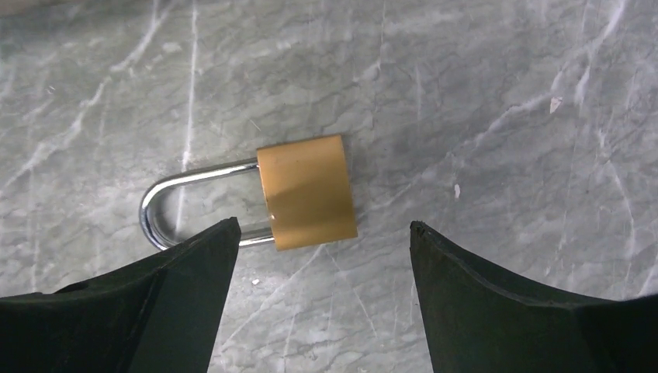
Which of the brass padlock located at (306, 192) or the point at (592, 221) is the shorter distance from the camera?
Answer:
brass padlock located at (306, 192)
